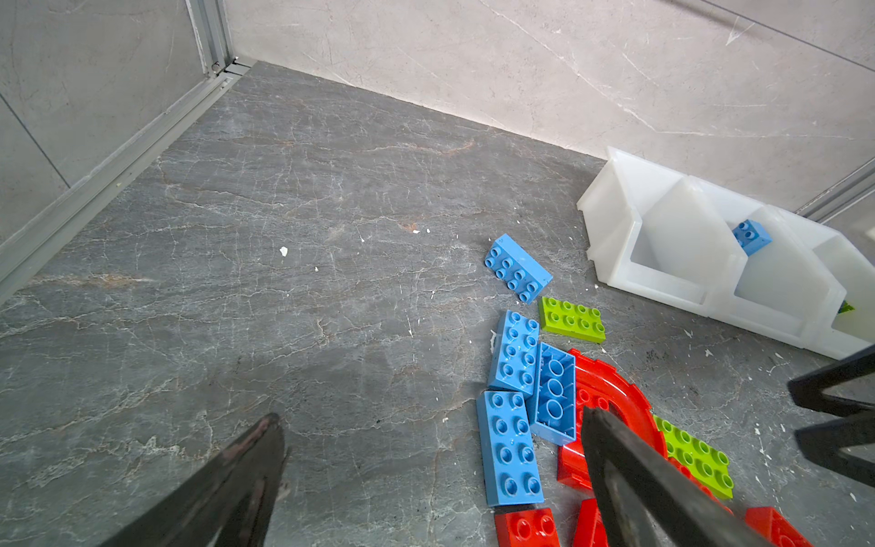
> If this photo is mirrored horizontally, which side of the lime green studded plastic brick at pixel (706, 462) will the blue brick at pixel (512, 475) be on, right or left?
Right.
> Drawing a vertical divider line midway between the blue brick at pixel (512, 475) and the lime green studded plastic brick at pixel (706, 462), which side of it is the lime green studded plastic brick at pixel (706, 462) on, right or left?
Right.
